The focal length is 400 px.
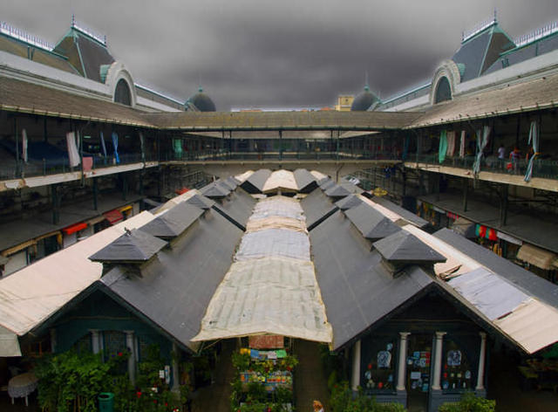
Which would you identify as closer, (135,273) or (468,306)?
(468,306)

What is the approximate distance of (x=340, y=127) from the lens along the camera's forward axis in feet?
118

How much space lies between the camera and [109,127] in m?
32.2

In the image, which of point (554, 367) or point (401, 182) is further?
point (401, 182)

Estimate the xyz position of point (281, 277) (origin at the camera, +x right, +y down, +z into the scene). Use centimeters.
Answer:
(6, 194, 1084)

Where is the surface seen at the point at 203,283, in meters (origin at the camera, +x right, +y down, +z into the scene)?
(-2.04, 2.09, 10.76)

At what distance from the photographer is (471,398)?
7.98 m

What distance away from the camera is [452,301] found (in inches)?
298

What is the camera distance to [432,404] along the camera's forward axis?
8359mm

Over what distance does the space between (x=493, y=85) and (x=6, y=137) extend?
32.0 metres

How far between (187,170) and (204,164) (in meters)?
8.55

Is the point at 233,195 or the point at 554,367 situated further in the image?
the point at 233,195

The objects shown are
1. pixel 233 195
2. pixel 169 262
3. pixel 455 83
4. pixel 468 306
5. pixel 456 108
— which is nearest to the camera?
pixel 468 306

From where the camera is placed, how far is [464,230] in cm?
2231

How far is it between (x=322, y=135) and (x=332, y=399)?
38.5 meters

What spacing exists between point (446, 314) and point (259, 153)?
104 feet

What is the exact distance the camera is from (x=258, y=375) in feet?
27.6

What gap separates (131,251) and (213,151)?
3441 cm

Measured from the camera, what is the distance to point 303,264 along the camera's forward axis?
12.2 metres

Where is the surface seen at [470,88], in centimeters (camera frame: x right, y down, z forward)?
(1597, -978, 3312)

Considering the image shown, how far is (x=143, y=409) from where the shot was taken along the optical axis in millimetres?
8109

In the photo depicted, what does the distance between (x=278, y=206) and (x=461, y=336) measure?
1379 cm

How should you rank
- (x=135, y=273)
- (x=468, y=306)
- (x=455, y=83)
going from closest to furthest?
(x=468, y=306) < (x=135, y=273) < (x=455, y=83)
